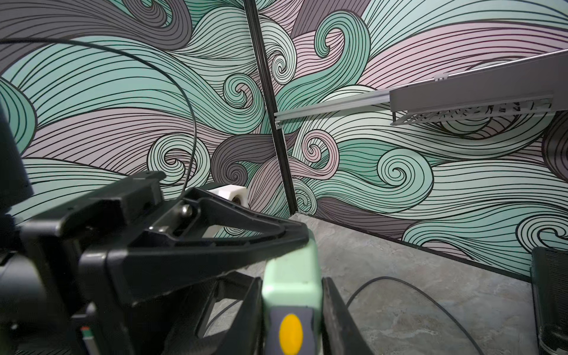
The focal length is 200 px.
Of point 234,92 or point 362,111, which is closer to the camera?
point 362,111

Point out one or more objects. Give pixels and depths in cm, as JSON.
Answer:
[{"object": "grey plug", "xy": [291, 333], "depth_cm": 6.8}]

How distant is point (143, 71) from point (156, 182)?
0.553m

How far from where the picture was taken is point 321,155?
70.0 centimetres

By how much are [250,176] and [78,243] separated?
2.231 ft

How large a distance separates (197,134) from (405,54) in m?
0.576

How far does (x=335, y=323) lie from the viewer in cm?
6.8

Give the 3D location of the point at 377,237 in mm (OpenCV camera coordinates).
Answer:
(289, 188, 653)

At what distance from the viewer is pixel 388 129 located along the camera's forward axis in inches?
20.75

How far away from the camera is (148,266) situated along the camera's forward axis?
0.071m

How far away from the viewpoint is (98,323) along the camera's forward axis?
73mm

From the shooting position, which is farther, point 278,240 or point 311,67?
point 311,67

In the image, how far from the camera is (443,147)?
461 millimetres

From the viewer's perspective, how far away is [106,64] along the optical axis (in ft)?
1.495

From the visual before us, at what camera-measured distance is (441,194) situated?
0.494 m

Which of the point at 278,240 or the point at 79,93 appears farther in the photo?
the point at 79,93

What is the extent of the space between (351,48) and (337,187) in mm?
388

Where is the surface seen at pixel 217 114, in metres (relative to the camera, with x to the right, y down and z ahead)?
(-0.230, -0.184, 0.642)
